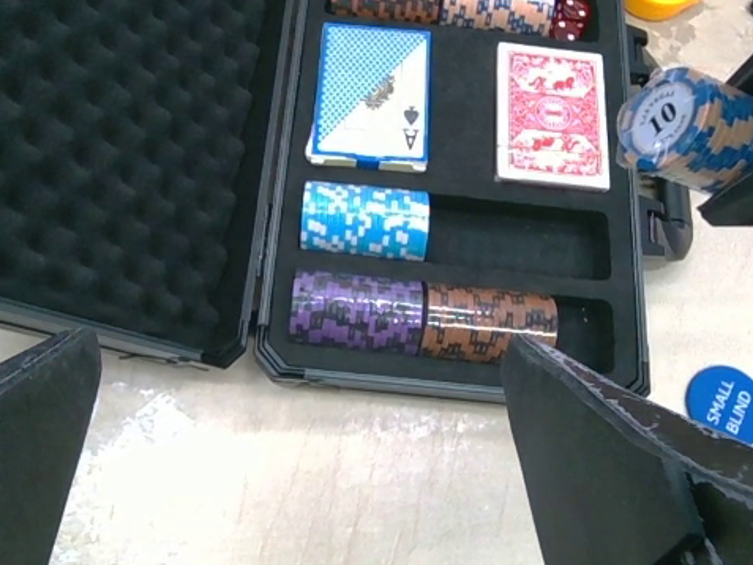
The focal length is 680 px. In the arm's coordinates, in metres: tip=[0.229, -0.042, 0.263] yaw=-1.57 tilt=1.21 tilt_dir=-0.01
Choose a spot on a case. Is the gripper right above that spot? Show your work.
Case: pixel (16, 171)
Spot straight below the gripper: (298, 442)
Gap right in the image: about -0.127 m
Gap up in the image: about 0.102 m
Image right, in the arm's axes = (cos(yaw), sin(yaw)) = (cos(-1.57), sin(-1.57)) = (0.001, -1.000)
Image up, in the arm's axes = (-sin(yaw), cos(yaw)) = (1.000, 0.001)
Move = gap right * image right + gap up * image up = -0.127 * (0.001, -1.000) + 0.102 * (1.000, 0.001) = (0.102, 0.127) m
Target = tip + move = (0.229, -0.042) + (0.102, 0.127) = (0.331, 0.085) m
Distance to move = sqrt(0.102^2 + 0.127^2) = 0.163 m
Lined up (within 0.02 m)? 0.163 >= 0.02, so no
